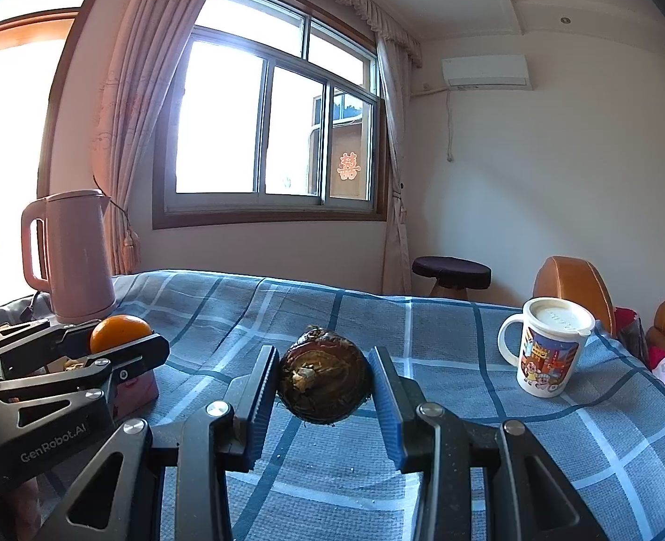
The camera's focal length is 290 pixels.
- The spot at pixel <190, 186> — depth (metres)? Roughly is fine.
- 1.24 m
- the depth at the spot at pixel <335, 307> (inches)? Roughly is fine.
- 16 in
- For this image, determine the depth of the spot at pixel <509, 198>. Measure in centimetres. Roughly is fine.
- 193 cm
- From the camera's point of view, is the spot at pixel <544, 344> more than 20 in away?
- no
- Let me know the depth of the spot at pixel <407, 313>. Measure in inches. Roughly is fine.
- 15 in
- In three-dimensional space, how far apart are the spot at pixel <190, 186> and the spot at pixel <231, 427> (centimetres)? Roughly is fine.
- 142 cm
